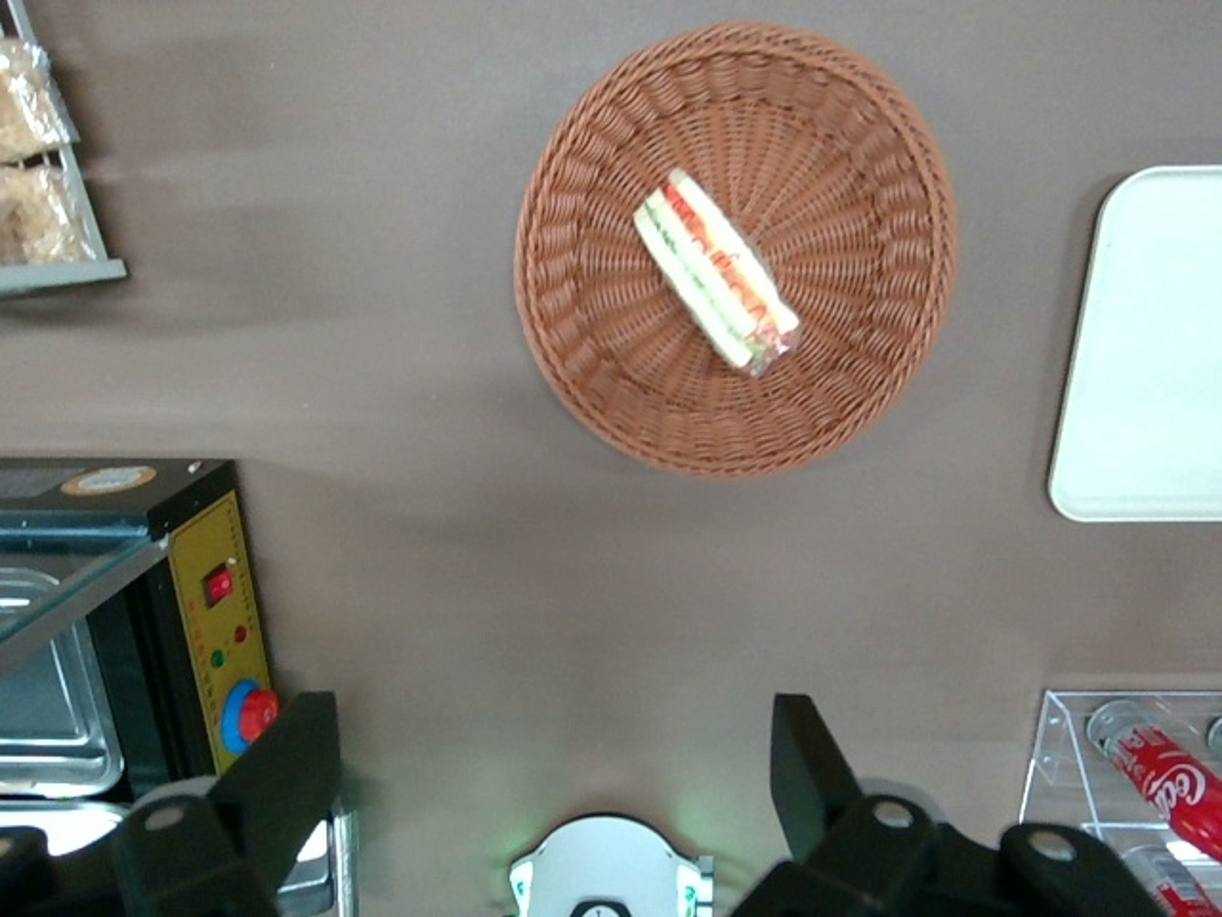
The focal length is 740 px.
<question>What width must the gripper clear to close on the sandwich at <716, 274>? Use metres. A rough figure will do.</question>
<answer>0.05</answer>
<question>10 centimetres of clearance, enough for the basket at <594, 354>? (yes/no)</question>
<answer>No</answer>
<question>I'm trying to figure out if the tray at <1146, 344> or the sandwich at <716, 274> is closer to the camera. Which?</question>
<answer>sandwich</answer>
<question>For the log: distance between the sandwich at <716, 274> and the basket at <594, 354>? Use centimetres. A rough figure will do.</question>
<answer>13</answer>
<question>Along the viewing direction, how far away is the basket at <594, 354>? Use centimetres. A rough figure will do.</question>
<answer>55</answer>
